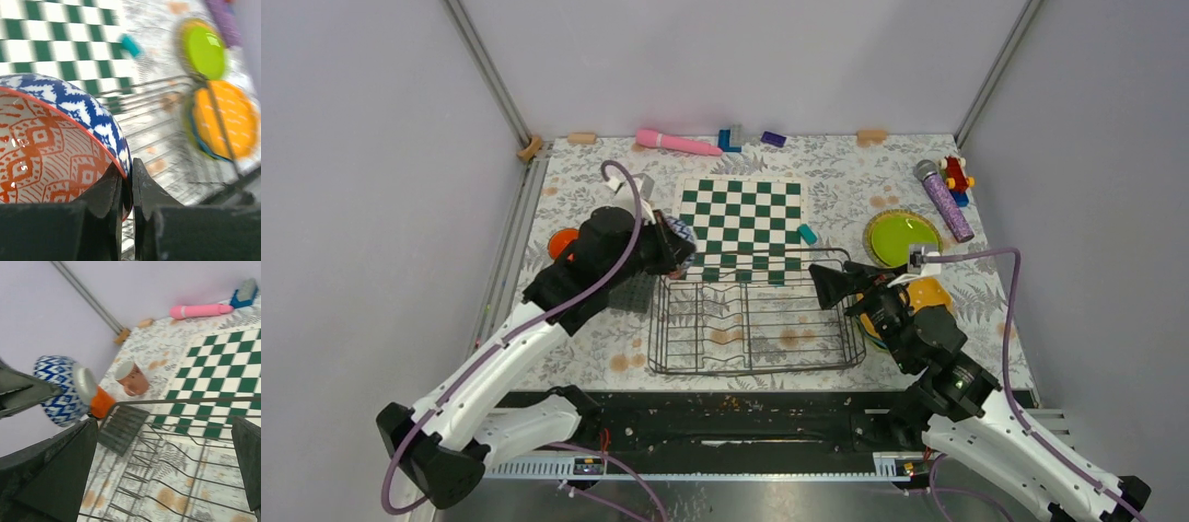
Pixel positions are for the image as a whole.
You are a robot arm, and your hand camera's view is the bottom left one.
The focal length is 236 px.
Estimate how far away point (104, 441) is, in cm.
62.4
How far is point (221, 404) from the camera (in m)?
0.483
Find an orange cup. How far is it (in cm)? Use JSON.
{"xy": [102, 403], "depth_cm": 66.5}
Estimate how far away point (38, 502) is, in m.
0.082
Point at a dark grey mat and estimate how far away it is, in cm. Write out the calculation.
Location: (123, 426)
Edges: (107, 447), (132, 406)
Size in pixels = sqrt((132 - 107)**2 + (447 - 406)**2) = 48 px
Physical size ~ 12.3 cm
Distance from the camera = focal length * physical size / size in pixels = 236 * 12.3 / 48 = 60.5 cm
